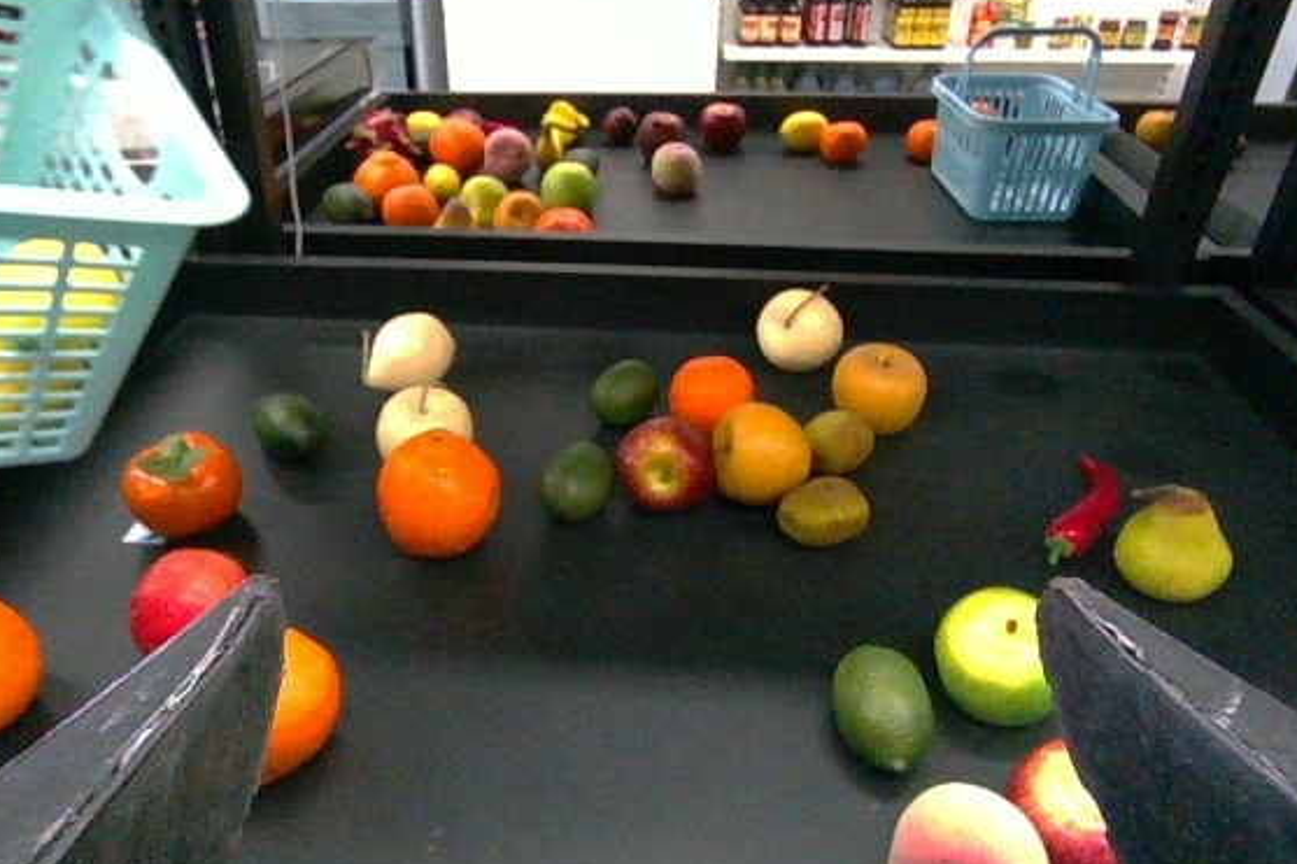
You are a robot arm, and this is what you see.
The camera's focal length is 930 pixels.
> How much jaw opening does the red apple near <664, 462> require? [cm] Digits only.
8
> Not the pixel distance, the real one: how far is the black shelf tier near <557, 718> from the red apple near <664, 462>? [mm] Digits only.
240
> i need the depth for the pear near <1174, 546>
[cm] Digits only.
68
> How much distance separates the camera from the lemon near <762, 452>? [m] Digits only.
0.77
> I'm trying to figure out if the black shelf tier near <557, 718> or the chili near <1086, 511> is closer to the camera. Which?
black shelf tier
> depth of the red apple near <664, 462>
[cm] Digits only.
77
